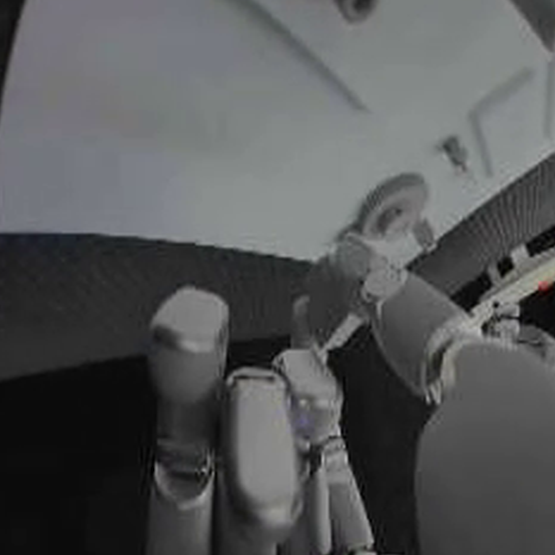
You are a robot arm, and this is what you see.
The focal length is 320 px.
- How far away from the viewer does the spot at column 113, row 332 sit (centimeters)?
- Maybe 23.4 cm.
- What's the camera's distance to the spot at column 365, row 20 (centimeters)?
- It's about 9.1 cm away.
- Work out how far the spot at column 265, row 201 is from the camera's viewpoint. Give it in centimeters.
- It's roughly 19.8 cm from the lens.
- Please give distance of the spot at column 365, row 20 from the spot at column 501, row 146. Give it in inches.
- Roughly 7.8 in.
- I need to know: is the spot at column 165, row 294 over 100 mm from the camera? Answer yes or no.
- Yes
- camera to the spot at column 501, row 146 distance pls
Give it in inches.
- I'd say 8.5 in.
